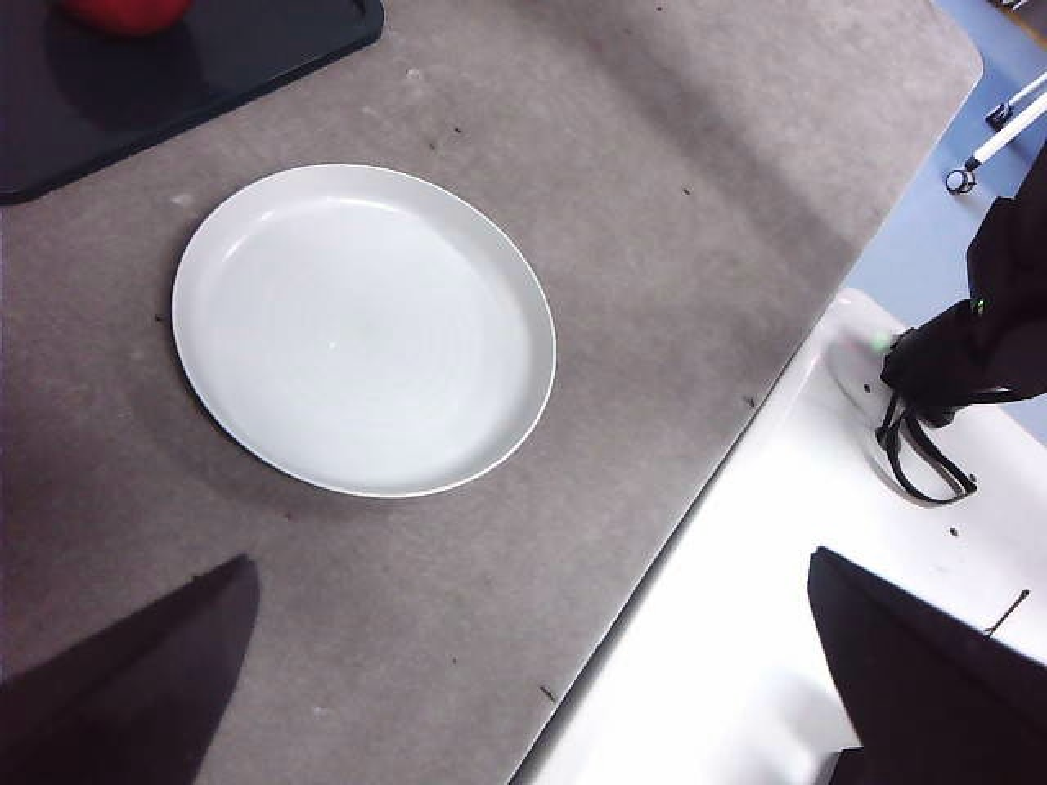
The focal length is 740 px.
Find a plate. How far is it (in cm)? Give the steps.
Pixel: (363, 327)
Endpoints: (177, 268), (551, 393)
Size in the image = √((551 - 177)² + (393 - 268)²) = 394 px
Physical size ≈ 18.8 cm
Depth = focal length × physical size / size in the image = 740 × 18.8 / 394 = 35.3 cm
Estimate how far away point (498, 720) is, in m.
0.329
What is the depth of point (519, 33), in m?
0.529
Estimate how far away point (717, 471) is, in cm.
43.5
